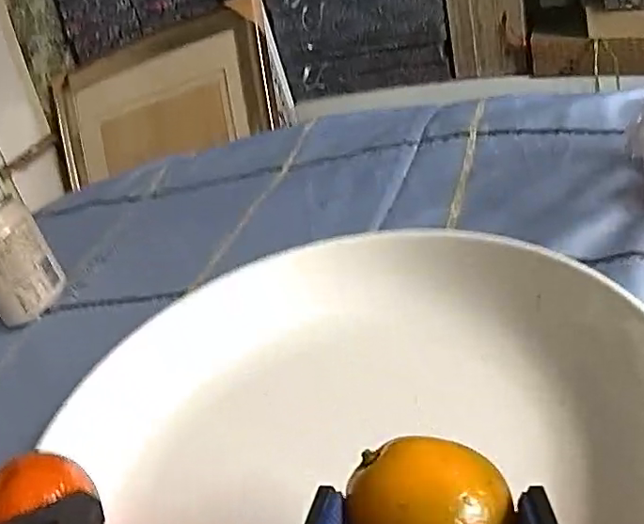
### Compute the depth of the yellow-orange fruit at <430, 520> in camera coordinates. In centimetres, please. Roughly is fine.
10 cm

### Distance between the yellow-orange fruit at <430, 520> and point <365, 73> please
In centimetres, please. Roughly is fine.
127 cm

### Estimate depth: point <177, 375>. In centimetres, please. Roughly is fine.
26 cm

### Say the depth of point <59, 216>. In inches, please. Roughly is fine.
23 in

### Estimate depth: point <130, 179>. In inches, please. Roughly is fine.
24 in

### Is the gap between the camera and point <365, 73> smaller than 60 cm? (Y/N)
N

